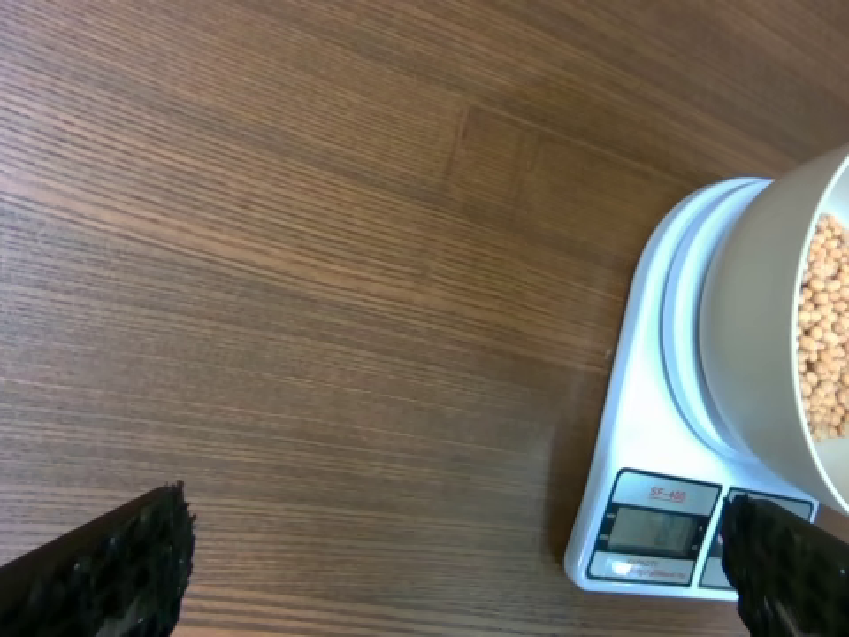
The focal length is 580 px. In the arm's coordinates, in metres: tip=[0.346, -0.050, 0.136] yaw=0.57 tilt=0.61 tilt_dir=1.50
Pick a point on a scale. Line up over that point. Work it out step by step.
Scale: pixel (673, 460)
Going straight down, the gripper lands at: (330, 409)
Error right in the image ~ 0.156 m
Error up in the image ~ -0.029 m
Image right, in the arm's axes = (cos(yaw), sin(yaw)) = (cos(0.57), sin(0.57)) = (0.842, 0.540)
Image up, in the arm's axes = (-sin(yaw), cos(yaw)) = (-0.540, 0.842)
Move = error right * image right + error up * image up = 0.156 * (0.842, 0.540) + (-0.029) * (-0.540, 0.842) = (0.147, 0.060) m
New position = tip + move = (0.346, -0.050) + (0.147, 0.060) = (0.493, 0.010) m
Length of the move = sqrt(0.147**2 + 0.060**2) = 0.159 m
Lined up before moving (within 0.02 m)? 0.159 >= 0.02, so no
